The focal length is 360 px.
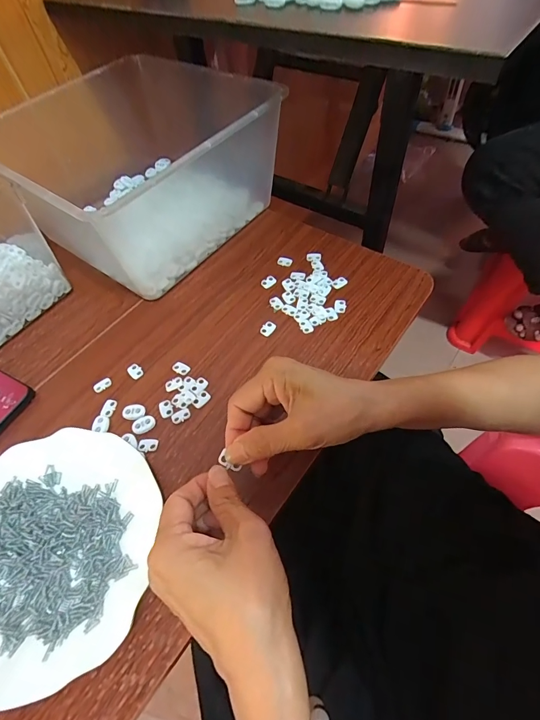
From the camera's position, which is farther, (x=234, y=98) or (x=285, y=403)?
(x=234, y=98)

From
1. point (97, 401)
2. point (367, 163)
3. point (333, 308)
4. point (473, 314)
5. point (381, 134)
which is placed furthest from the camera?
point (367, 163)

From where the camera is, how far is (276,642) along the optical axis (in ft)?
0.602

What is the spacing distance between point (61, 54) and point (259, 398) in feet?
2.066

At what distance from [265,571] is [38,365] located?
0.362 metres

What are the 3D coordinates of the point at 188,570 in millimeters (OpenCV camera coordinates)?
(-45, 116, 197)

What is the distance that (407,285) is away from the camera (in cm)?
42.8

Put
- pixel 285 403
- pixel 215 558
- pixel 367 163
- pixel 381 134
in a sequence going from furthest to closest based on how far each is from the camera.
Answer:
pixel 367 163
pixel 381 134
pixel 285 403
pixel 215 558

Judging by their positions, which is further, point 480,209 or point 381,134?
point 480,209

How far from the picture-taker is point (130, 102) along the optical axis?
56.0cm

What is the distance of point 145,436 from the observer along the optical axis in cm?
35.0

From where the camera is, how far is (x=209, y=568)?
19.8 centimetres

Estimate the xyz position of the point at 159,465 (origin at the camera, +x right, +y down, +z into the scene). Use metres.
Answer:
(-0.104, 0.099, 0.337)

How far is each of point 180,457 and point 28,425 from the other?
0.535 ft

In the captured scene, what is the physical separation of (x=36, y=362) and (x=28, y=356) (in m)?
0.018

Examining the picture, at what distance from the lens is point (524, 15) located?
0.503m

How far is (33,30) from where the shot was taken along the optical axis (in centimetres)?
49.9

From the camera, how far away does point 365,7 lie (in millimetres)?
347

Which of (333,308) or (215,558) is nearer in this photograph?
(215,558)

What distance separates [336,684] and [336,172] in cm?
64.8

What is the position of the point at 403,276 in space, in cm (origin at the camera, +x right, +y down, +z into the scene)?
(16.2, -10.1, 43.5)

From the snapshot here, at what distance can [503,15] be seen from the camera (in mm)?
491

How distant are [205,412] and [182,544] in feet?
0.537
